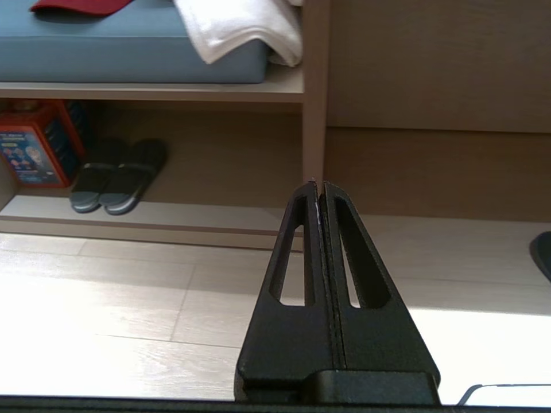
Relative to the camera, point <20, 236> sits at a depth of 100.7 cm.
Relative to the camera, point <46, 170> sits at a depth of 97.5 cm.
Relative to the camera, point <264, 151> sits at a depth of 107.1 cm.
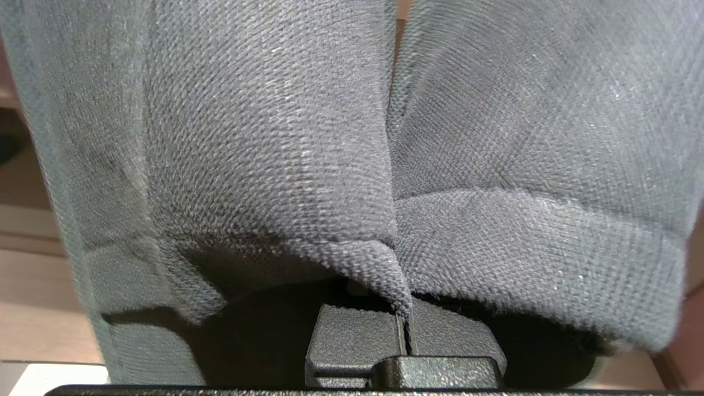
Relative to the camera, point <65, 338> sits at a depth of 70.2 cm.
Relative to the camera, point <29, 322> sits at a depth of 72.0 cm.
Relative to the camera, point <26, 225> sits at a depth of 80.1 cm.
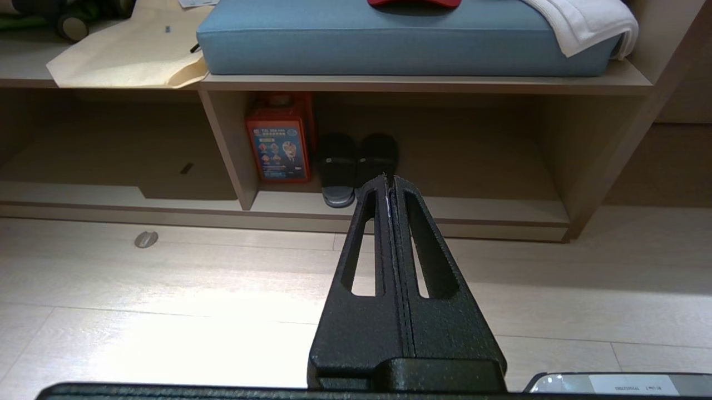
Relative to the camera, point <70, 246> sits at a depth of 93.8 cm.
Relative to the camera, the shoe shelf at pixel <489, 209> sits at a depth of 89.3 cm.
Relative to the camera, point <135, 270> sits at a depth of 88.2 cm.
